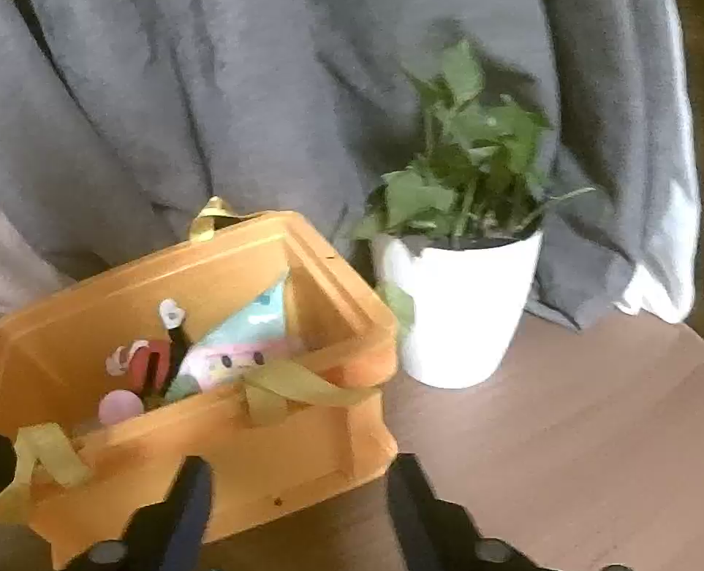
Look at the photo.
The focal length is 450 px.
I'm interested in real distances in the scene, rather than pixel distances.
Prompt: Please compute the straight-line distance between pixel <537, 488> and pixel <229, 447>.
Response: 22.8 centimeters

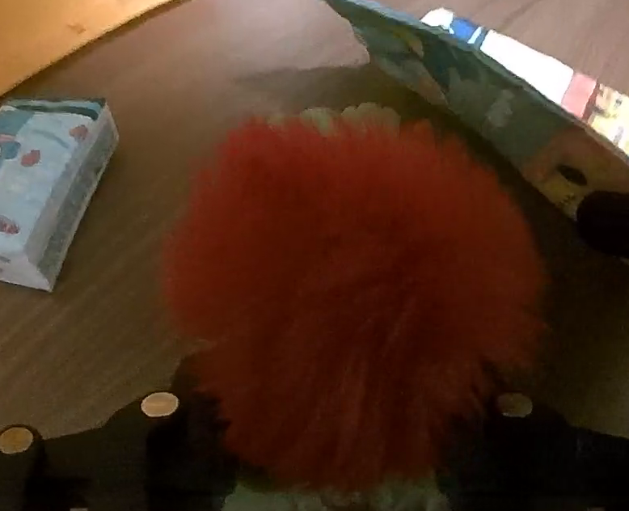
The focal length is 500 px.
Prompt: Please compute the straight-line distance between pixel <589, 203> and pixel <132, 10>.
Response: 22.8 centimeters

